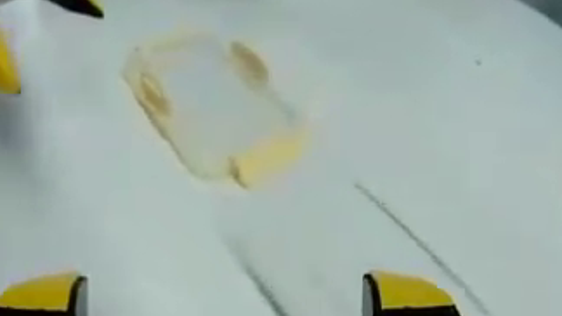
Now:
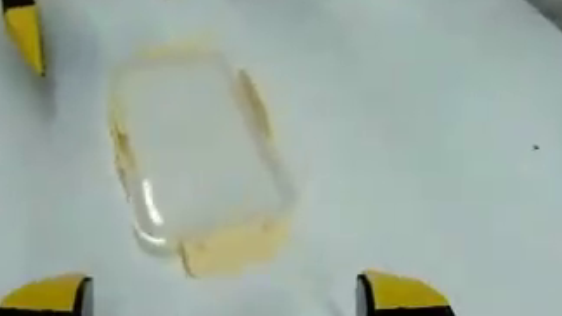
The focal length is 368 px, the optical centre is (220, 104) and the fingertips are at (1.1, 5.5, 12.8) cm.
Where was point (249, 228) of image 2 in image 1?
[277, 144]
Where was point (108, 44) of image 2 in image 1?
[107, 57]
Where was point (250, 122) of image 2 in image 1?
[251, 77]
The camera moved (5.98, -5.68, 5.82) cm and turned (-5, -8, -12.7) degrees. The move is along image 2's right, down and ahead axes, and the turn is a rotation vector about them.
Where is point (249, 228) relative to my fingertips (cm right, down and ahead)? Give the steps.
Match in image 1: (277, 144)
Lens distortion: small
With the camera's turn undone = (277, 144) rotated by (5, 8, 12.7) degrees = (323, 130)
Shift in y = 130 − 228 = -98 px
Pixels from centre = 130 − 104 = 26 px
Depth = (focal length × move down − pixels from centre × move ahead) / shift = (368 × (-5.68) − 26 × 5.82) / (-98) = (-2090.24 − 151.32) / (-98) = -2241.56 / (-98) = 22.9 cm
Right of the camera ≈ 1.8 cm
Down from the camera ≈ 8.1 cm
Offset = (right, down, depth) − fingertips = (1.8, 8.1, 22.9) − (1.1, 5.5, 12.8) = (0.7, 2.6, 10.1) cm
If I closed now, would that point be between the fingertips? no
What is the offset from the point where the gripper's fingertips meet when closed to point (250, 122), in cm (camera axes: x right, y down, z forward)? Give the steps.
Match in image 1: (251, 77)
Lens distortion: small
With the camera's turn undone = (251, 77) rotated by (5, 8, 12.7) degrees = (313, 57)
Shift in y = 57 − 122 = -65 px
Pixels from centre = 57 − 104 = -47 px
Depth = (focal length × move down − pixels from centre × move ahead) / shift = (368 × (-5.68) − (-47) × 5.82) / (-65) = (-2090.24 − (-273.54)) / (-65) = -1816.7 / (-65) = 27.9 cm
Right of the camera = (x − centre x) × depth / focal length = (250 − 220) × 27.9 / 368 = 2.3 cm
Down from the camera = (y − centre y) × depth / focal length = (122 − 104) × 27.9 / 368 = 1.4 cm
Offset = (right, down, depth) − fingertips = (2.3, 1.4, 27.9) − (1.1, 5.5, 12.8) = (1.2, -4.1, 15.1) cm
If I closed now, would that point be between the fingertips? no
